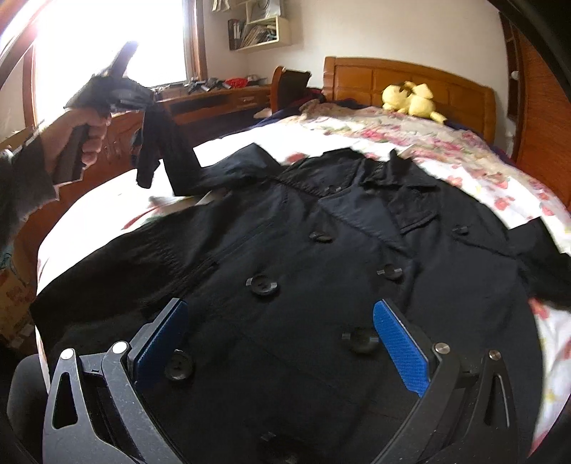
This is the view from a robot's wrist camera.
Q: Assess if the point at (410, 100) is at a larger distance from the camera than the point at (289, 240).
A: yep
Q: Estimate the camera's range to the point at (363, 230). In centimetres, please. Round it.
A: 26 cm
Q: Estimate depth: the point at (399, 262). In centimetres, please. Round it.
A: 21 cm
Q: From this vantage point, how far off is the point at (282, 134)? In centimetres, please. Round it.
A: 74 cm
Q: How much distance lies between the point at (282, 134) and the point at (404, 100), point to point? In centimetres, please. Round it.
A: 102 cm
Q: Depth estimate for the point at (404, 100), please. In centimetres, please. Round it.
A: 105 cm
